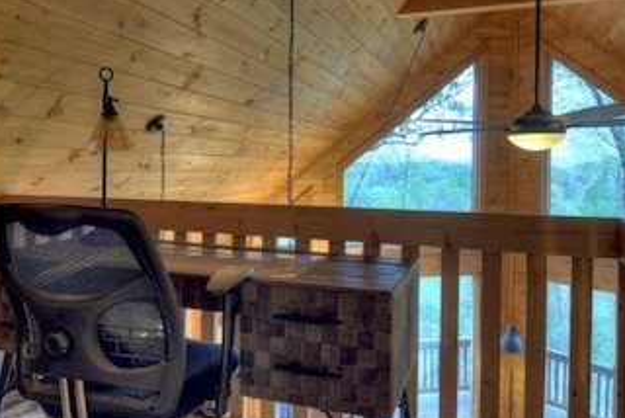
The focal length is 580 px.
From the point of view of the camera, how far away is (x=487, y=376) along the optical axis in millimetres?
2161

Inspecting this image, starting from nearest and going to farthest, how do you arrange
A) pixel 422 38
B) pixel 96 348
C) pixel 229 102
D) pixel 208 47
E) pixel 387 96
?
pixel 96 348, pixel 208 47, pixel 229 102, pixel 422 38, pixel 387 96

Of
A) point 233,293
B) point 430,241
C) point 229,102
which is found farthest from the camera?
point 229,102

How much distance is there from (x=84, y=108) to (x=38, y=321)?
119 centimetres

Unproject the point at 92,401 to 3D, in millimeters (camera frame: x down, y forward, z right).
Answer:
(466, 1428, -540)

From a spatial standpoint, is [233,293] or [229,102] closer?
[233,293]

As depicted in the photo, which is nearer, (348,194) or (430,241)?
(430,241)

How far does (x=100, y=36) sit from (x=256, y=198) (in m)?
3.79

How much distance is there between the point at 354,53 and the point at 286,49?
97cm

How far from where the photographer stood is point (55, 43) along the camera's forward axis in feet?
5.97

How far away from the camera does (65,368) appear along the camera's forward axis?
4.48 ft

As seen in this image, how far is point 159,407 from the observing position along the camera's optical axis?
140 cm

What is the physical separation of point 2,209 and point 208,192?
3.21 metres

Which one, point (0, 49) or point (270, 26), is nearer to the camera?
point (0, 49)

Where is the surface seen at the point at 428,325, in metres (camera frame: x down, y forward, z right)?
(1.17, 6.21, 1.18)

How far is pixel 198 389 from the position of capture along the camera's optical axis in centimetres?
152

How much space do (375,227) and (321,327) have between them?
58 cm

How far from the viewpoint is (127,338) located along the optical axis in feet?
4.65

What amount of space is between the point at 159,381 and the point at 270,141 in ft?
10.1

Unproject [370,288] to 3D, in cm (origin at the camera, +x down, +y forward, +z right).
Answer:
(21, 161, 15)

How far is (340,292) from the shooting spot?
5.29 feet

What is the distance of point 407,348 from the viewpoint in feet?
6.09

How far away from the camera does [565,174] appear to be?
566 centimetres
